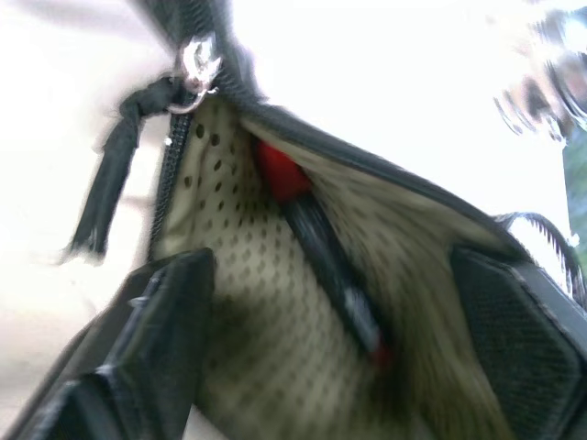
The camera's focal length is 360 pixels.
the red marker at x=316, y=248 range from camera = 15cm
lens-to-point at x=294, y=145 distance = 9cm
